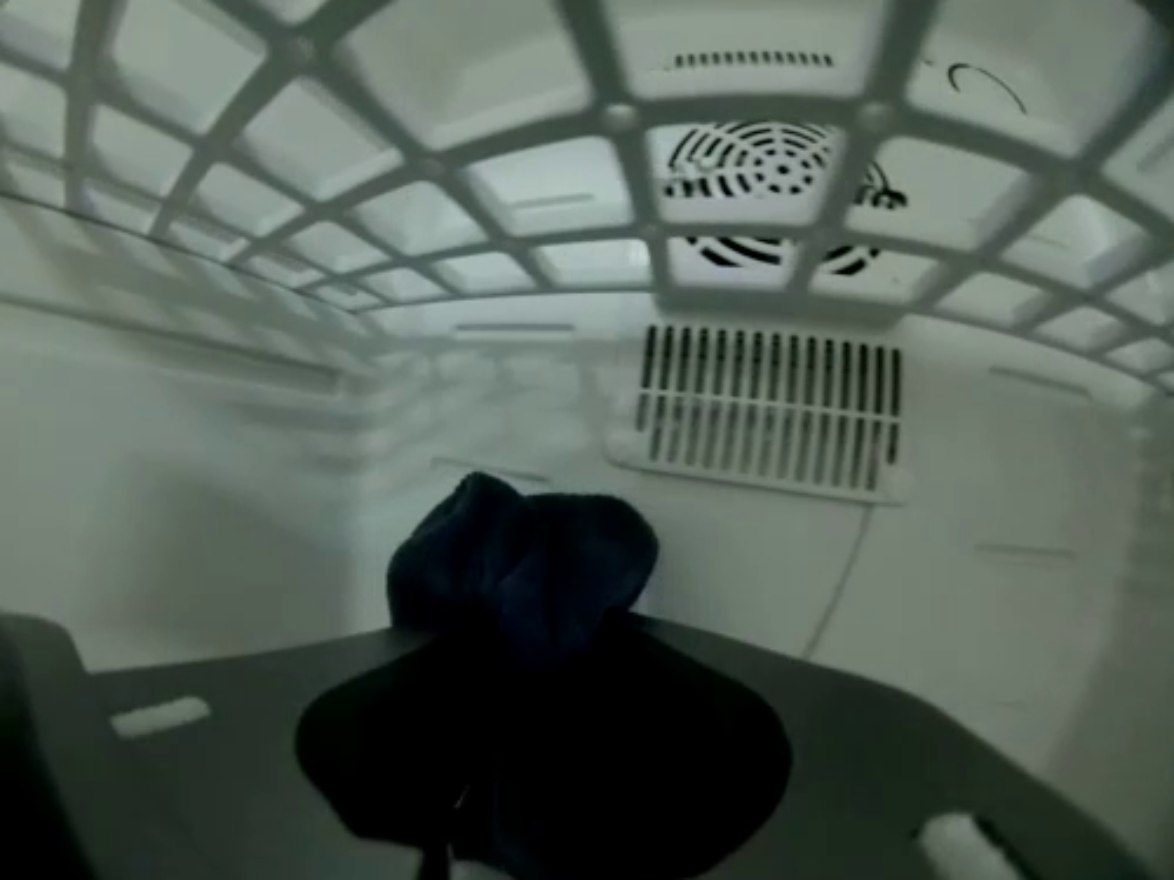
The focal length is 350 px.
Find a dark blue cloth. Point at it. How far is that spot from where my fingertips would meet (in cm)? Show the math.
Where the fingertips would meet: pixel (527, 603), depth: about 10.7 cm
Dark blue cloth: pixel (531, 576), depth: about 8.9 cm
Forward = object depth - fingertip depth = 8.9 - 10.7 = -1.8 cm
Right of the fingertips: about 0.2 cm
Down from the fingertips: about -1.7 cm
Total distance = sqrt(forward^2 + right^2 + down^2) = sqrt((-1.8)^2 + 0.2^2 + (-1.7)^2) = 2.5 cm
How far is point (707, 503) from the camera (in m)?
0.110
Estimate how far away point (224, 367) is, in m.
0.102
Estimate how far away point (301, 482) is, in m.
0.138
